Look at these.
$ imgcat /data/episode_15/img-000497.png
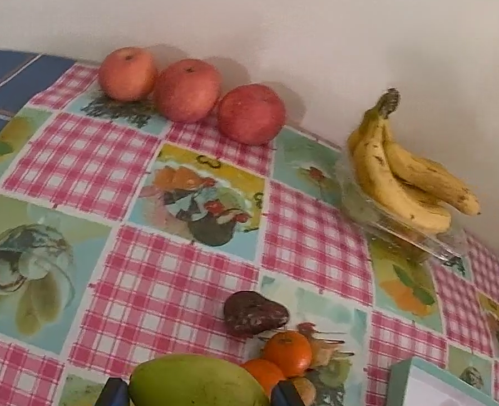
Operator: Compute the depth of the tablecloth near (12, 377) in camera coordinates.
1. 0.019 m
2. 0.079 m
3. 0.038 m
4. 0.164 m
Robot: 4.
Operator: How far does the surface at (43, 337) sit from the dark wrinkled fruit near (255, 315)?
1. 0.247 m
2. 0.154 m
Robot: 2.
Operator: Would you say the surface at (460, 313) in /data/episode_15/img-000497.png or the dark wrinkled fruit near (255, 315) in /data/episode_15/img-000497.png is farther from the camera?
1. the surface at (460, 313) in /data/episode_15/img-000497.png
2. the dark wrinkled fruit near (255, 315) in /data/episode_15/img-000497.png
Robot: 1.
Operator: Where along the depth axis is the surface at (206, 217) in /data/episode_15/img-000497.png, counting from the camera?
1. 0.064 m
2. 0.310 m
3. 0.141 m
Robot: 2.
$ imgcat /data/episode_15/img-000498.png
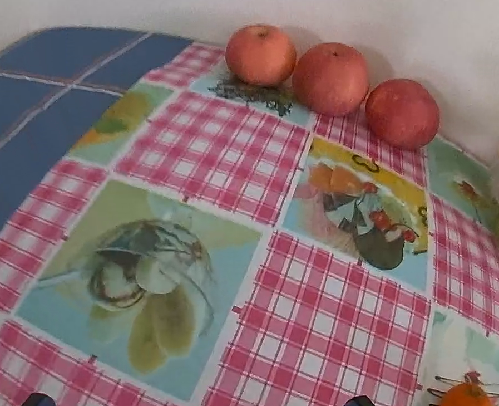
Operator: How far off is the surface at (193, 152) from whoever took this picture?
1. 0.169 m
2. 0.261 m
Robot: 2.
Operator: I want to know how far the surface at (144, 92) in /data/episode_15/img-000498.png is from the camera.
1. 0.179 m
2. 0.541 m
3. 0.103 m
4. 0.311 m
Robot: 4.
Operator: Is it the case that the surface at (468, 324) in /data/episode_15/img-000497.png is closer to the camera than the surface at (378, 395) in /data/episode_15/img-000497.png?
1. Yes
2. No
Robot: 2.
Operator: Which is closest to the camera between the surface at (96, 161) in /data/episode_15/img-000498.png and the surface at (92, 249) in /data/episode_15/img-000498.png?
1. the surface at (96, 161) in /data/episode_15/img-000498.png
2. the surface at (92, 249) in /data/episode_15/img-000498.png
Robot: 2.
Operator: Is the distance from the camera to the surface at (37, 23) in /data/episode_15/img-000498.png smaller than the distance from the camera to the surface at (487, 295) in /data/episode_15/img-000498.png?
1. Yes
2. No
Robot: 2.
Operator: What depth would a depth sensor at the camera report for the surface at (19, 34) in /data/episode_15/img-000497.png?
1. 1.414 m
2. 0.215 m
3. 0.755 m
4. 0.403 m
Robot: 4.
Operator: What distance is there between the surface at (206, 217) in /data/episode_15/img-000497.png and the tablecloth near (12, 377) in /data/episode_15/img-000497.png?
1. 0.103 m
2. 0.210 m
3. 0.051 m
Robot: 2.
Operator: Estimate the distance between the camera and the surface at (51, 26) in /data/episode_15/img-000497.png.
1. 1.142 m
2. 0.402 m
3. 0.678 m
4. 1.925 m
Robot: 2.
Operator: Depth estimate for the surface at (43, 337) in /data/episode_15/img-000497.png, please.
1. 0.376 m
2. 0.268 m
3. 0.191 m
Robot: 3.
